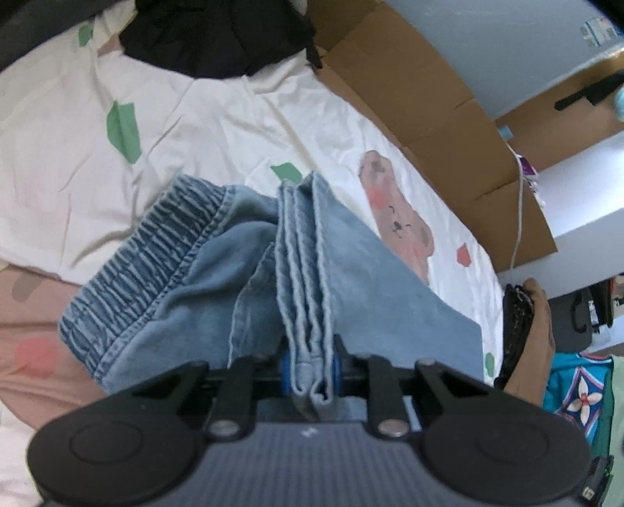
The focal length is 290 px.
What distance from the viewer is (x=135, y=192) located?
0.630 feet

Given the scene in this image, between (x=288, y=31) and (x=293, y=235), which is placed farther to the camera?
(x=288, y=31)

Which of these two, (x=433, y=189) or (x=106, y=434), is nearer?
(x=106, y=434)

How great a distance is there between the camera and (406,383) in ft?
0.291

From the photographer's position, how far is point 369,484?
0.133 feet

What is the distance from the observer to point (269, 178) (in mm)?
295

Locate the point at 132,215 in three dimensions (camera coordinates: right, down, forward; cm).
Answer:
(-14.3, -3.8, 18.8)

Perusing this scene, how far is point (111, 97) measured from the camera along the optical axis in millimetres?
190

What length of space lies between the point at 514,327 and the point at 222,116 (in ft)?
2.425

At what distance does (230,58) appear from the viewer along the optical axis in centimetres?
27.7

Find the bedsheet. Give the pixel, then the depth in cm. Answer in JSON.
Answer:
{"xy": [218, 116], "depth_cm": 26.9}

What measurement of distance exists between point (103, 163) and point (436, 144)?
1.893 feet

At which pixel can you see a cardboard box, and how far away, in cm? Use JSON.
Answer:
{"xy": [440, 113], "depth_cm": 47.8}

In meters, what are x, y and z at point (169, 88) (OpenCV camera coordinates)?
(-0.157, -0.187, 0.234)

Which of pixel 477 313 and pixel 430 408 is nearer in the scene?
pixel 430 408

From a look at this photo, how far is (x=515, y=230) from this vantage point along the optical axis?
0.592 m

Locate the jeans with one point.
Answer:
(249,281)

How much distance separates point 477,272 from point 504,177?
226mm

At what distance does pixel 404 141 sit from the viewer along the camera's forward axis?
555 mm

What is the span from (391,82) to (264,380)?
0.563 m
